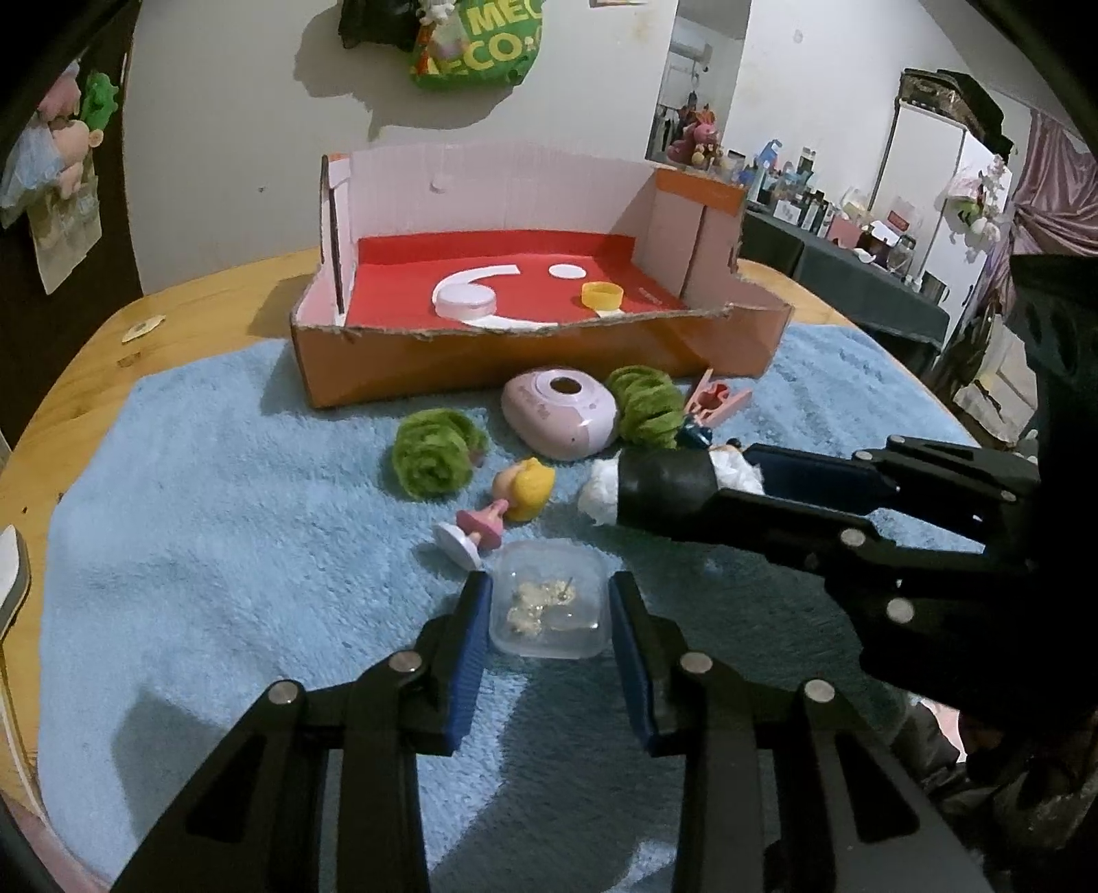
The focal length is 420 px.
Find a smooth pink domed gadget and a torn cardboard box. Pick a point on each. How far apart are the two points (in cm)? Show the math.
Smooth pink domed gadget: at (560, 411), depth ≈ 16.6 cm
Torn cardboard box: at (521, 358), depth ≈ 18.3 cm
Difference in the image plane ≈ 3.2 cm
Depth difference = 18.3 - 16.6 = 1.7 cm
Distance = sqrt(difference in the image plane^2 + depth difference^2) = sqrt(3.2^2 + 1.7^2) = 3.6 cm
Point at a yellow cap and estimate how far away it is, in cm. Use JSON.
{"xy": [602, 295], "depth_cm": 28.1}
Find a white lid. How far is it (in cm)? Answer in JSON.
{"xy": [463, 300], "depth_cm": 24.6}
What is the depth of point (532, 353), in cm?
18.2
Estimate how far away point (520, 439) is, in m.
0.183
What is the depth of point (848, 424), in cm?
24.0
